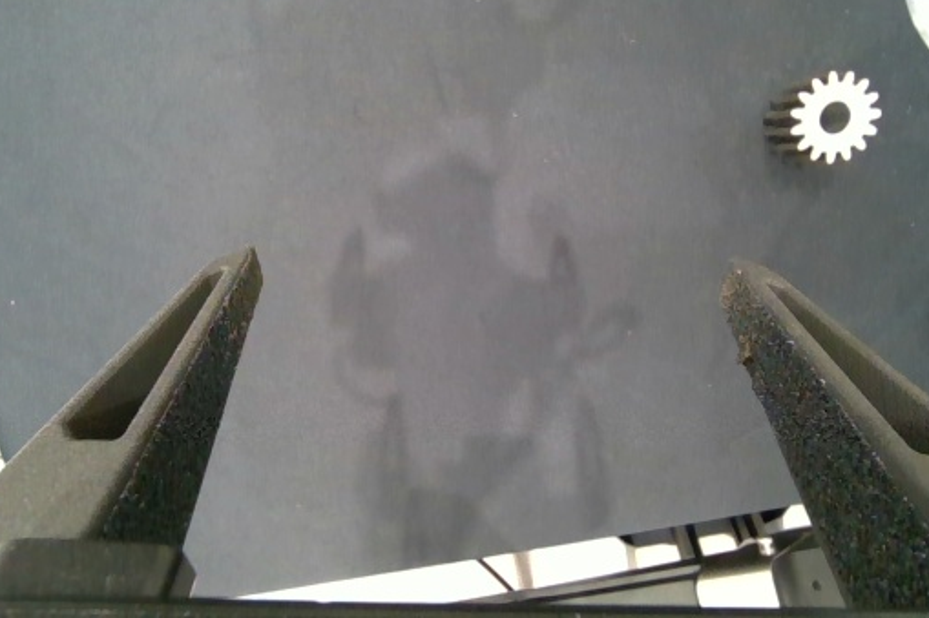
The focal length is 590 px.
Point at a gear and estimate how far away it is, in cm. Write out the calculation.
Pixel: (820, 123)
Edge pixels: (805, 86), (846, 159)
Apparent size = √((846 - 805)² + (159 - 86)²) = 84 px
True size ≈ 4.0 cm
Distance = focal length × true size / apparent size = 590 × 4.0 / 84 = 28.1 cm
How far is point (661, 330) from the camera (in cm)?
32.8
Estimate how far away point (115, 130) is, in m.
0.30
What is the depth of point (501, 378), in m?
0.34
